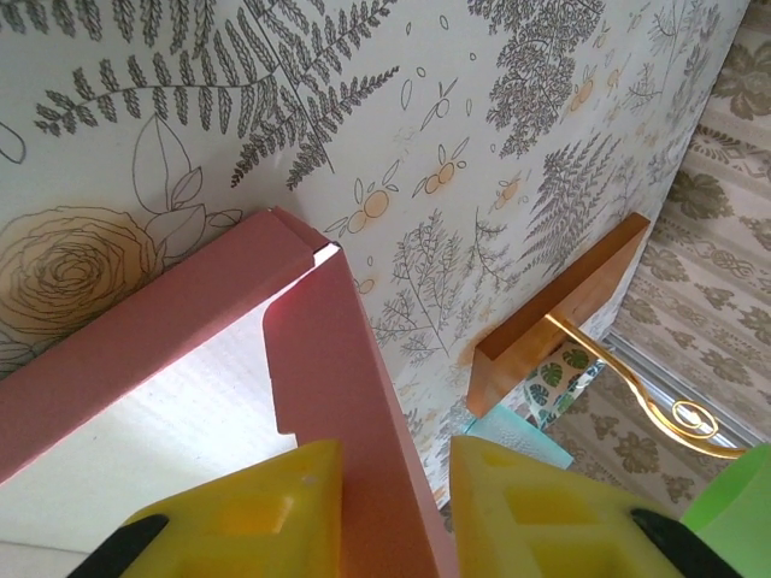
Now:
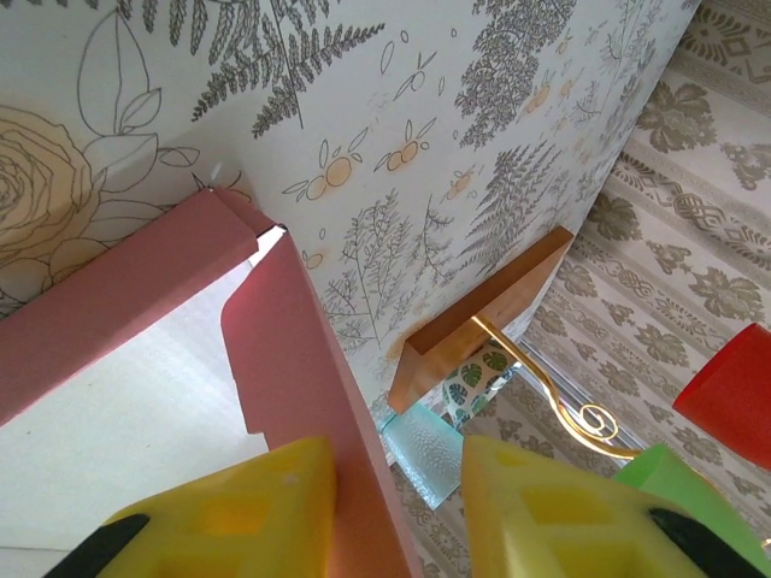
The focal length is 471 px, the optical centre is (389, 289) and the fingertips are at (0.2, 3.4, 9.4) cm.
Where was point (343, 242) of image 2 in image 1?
[393, 265]
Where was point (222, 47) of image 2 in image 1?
[248, 122]
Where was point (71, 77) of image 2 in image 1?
[127, 174]
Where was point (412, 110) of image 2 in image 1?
[442, 135]
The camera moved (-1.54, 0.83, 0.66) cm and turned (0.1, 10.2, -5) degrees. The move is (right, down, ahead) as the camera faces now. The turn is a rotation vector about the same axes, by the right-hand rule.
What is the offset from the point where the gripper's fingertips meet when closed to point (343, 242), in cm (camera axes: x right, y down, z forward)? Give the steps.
Match in image 1: (393, 265)
Lens distortion: small
With the camera's turn undone = (393, 265) rotated by (-0.1, -10.2, 5) degrees = (311, 262)
Shift in x = 311 - 343 = -32 px
Pixels from centre = 311 - 389 = -78 px
Depth = (focal length * move right - pixels from centre * move ahead) / shift = (471 * (-1.54) - (-78) * 0.66) / (-32) = (-725.34 - (-51.48)) / (-32) = -673.86 / (-32) = 21.1 cm
Right of the camera = (x - centre x) * depth / focal length = (343 - 389) * 21.1 / 471 = -2.1 cm
Down from the camera = (y - centre y) * depth / focal length = (242 - 289) * 21.1 / 471 = -2.1 cm
Offset = (right, down, depth) - fingertips = (-2.1, -2.1, 21.1) - (0.2, 3.4, 9.4) = (-2.3, -5.5, 11.7) cm
Between the fingers? no
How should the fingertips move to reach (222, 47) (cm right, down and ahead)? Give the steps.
Match in image 1: (248, 122)
Lens distortion: small
With the camera's turn undone = (248, 122) rotated by (-0.1, -10.2, 5) degrees = (167, 95)
Shift in x = 167 - 222 = -55 px
Pixels from centre = 167 - 389 = -222 px
Depth = (focal length * move right - pixels from centre * move ahead) / shift = (471 * (-1.54) - (-222) * 0.66) / (-55) = (-725.34 - (-146.52)) / (-55) = -578.82 / (-55) = 10.5 cm
Right of the camera = (x - centre x) * depth / focal length = (222 - 389) * 10.5 / 471 = -3.7 cm
Down from the camera = (y - centre y) * depth / focal length = (47 - 289) * 10.5 / 471 = -5.4 cm
Offset = (right, down, depth) - fingertips = (-3.7, -5.4, 10.5) - (0.2, 3.4, 9.4) = (-3.9, -8.8, 1.1) cm
Between the fingers? no
